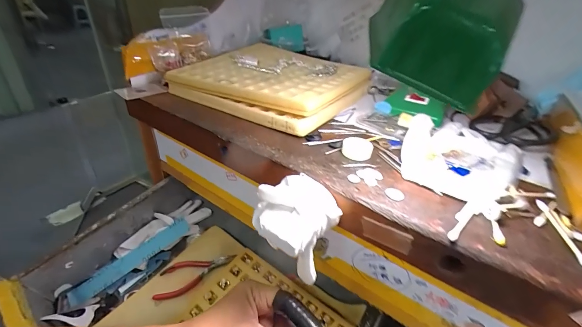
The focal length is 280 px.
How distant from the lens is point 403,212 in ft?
0.777

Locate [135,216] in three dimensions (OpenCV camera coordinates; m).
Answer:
(-0.278, 0.096, 0.494)

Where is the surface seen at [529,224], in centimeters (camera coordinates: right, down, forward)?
(19.9, 5.1, 23.0)

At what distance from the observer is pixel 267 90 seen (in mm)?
366

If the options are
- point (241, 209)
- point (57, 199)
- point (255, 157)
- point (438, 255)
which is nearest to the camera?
point (438, 255)

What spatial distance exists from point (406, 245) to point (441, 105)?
259mm

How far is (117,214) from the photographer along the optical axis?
476 mm

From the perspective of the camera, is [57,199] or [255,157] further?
[57,199]

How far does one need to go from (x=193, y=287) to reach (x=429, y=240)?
366mm

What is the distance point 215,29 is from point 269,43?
0.416ft

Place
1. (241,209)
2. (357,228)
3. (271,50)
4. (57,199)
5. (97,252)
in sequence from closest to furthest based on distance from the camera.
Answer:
(357,228), (241,209), (97,252), (271,50), (57,199)

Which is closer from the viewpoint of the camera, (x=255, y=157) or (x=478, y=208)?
(x=478, y=208)

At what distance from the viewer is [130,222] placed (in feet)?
1.604

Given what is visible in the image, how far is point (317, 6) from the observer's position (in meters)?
0.629

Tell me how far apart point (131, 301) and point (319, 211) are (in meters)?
0.364

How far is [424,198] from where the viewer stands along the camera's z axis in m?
0.253

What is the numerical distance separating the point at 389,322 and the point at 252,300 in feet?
0.690

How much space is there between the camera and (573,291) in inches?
7.11

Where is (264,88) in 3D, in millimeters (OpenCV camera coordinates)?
(-36, -100, 370)

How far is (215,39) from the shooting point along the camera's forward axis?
531 millimetres

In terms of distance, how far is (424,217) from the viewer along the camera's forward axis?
0.233m

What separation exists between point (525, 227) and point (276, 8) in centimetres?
56.4

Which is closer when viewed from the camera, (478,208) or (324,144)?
(478,208)
